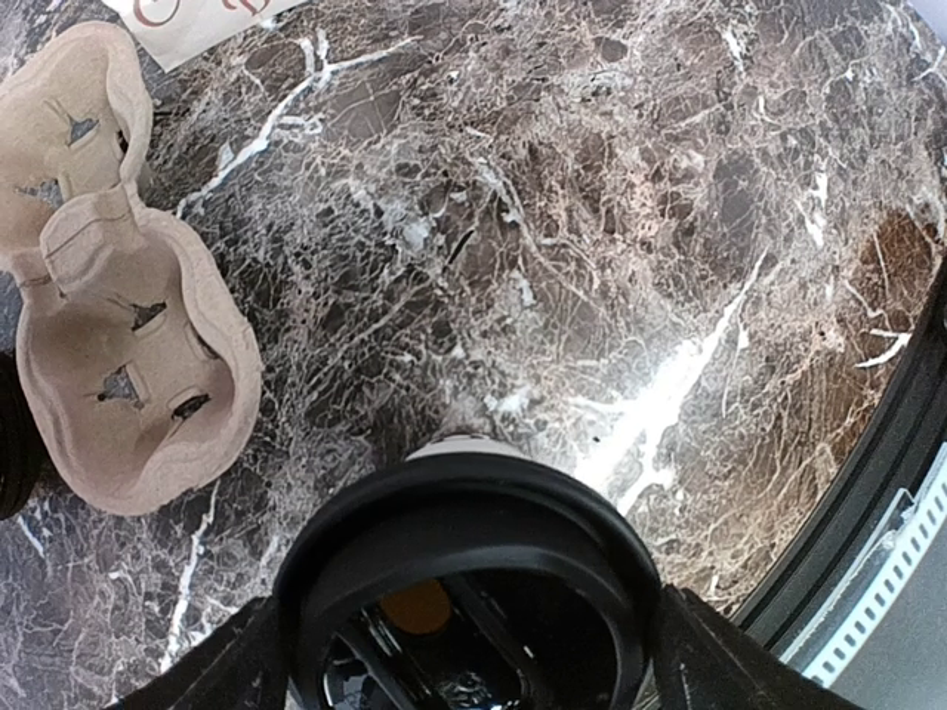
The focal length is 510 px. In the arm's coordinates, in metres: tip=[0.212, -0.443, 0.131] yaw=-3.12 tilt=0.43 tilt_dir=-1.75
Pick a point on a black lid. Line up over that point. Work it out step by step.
Black lid: pixel (466, 511)
Where the gripper would land: (471, 617)
Error right in the picture ≈ -0.001 m
Error up in the picture ≈ 0.025 m
Picture right, in the arm's axes = (cos(yaw), sin(yaw)) = (cos(-3.12), sin(-3.12)) = (-1.000, -0.022)
Picture up, in the arm's axes = (-sin(yaw), cos(yaw)) = (0.022, -1.000)
Move = error right · picture right + error up · picture up = -0.001 · (-1.000, -0.022) + 0.025 · (0.022, -1.000) = (0.002, -0.025) m
New position = tip + move = (0.212, -0.443) + (0.002, -0.025) = (0.214, -0.468) m
Length of the move = √(0.002² + (-0.025)²) = 0.025 m
Lined up already (within 0.02 m)? 0.025 ≥ 0.02, so no
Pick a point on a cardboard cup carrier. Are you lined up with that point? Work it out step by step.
Cardboard cup carrier: pixel (111, 281)
Where the gripper would land: (471, 617)
Error right in the picture ≈ -0.133 m
Error up in the picture ≈ 0.087 m
Picture right, in the arm's axes = (cos(yaw), sin(yaw)) = (cos(-3.12), sin(-3.12)) = (-1.000, -0.022)
Picture up, in the arm's axes = (-sin(yaw), cos(yaw)) = (0.022, -1.000)
Move = error right · picture right + error up · picture up = -0.133 · (-1.000, -0.022) + 0.087 · (0.022, -1.000) = (0.135, -0.084) m
New position = tip + move = (0.212, -0.443) + (0.135, -0.084) = (0.347, -0.527) m
Length of the move = √(0.135² + (-0.084)²) = 0.159 m
Lined up (within 0.02 m)? 0.159 ≥ 0.02, so no
